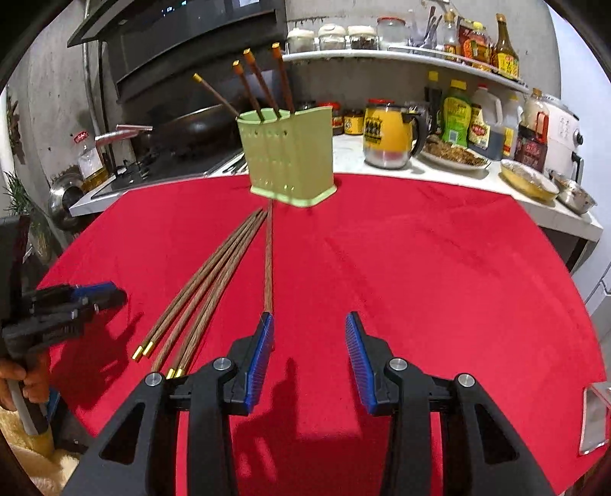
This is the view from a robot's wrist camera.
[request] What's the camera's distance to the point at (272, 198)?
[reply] 0.362 meters or so.
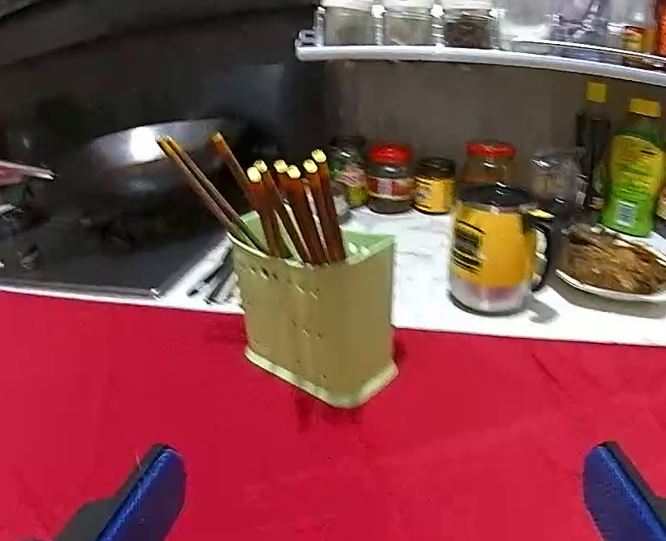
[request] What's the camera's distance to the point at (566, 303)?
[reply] 0.567 meters or so.
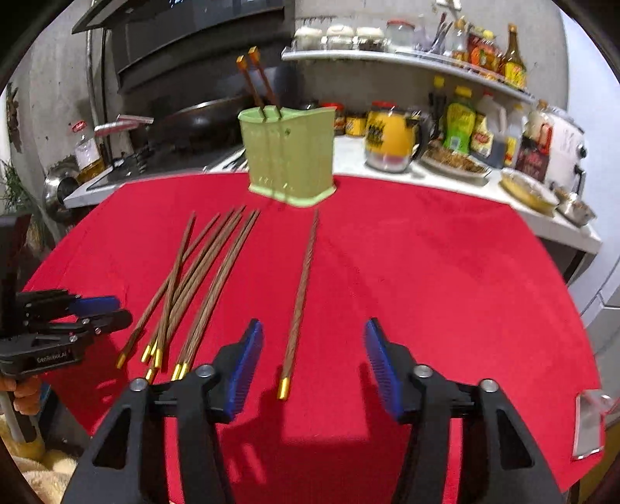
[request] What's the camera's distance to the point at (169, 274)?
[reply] 0.239 meters or so.
